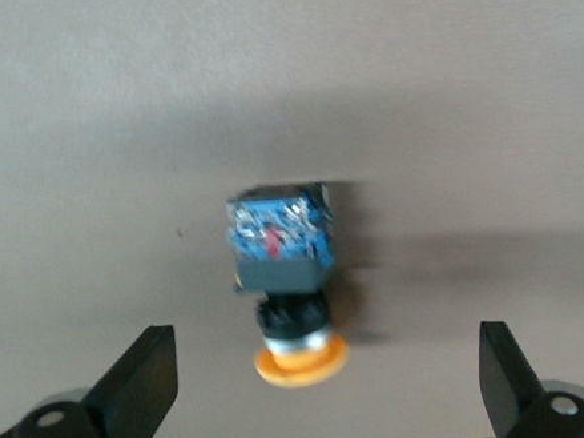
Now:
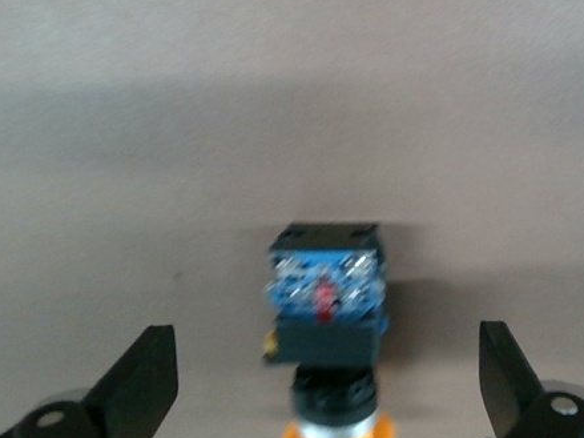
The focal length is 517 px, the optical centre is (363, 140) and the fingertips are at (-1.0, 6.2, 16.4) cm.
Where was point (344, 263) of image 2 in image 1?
[282, 210]
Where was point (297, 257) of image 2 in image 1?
[246, 207]
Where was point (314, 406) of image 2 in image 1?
[272, 325]
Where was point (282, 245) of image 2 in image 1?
[237, 199]
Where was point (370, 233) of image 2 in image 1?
[311, 188]
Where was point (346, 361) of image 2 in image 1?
[295, 287]
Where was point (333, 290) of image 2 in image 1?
[277, 232]
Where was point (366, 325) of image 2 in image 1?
[308, 258]
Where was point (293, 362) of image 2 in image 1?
[253, 291]
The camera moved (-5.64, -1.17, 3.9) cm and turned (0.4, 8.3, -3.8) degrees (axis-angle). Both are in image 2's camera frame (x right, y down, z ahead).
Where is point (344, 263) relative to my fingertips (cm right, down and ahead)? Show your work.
Match in image 1: (282, 210)
Lens distortion: small
With the camera's turn undone = (282, 210) rotated by (-0.4, -8.3, 3.8) degrees = (198, 208)
Shift in x = 198 - 344 = -146 px
Pixels from centre = 198 - 363 = -165 px
Depth = (focal length * move right - pixels from centre * move ahead) / shift = (517 * (-5.64) - (-165) * 3.9) / (-146) = (-2915.88 - (-643.5)) / (-146) = -2272.38 / (-146) = 15.6 cm
Right of the camera = (x - centre x) * depth / focal length = (344 - 363) * 15.6 / 517 = -0.6 cm
Down from the camera = (y - centre y) * depth / focal length = (263 - 140) * 15.6 / 517 = 3.7 cm
From the fingertips = (right, down, depth) - fingertips = (-0.6, 3.7, 15.6) - (-1.0, 6.2, 16.4) = (0.4, -2.5, -0.8) cm
Between the fingers? no
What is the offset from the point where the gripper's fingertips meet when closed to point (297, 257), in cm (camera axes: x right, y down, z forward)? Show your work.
Match in image 1: (246, 207)
Lens distortion: small
With the camera's turn undone = (246, 207) rotated by (-0.4, -8.3, 3.8) degrees = (159, 203)
Shift in x = 159 - 297 = -138 px
Pixels from centre = 159 - 363 = -204 px
Depth = (focal length * move right - pixels from centre * move ahead) / shift = (517 * (-5.64) - (-204) * 3.9) / (-138) = (-2915.88 - (-795.6)) / (-138) = -2120.28 / (-138) = 15.4 cm
Right of the camera = (x - centre x) * depth / focal length = (297 - 363) * 15.4 / 517 = -2.0 cm
Down from the camera = (y - centre y) * depth / focal length = (257 - 140) * 15.4 / 517 = 3.5 cm
From the fingertips = (right, down, depth) - fingertips = (-2.0, 3.5, 15.4) - (-1.0, 6.2, 16.4) = (-1.0, -2.7, -1.0) cm
Between the fingers? no
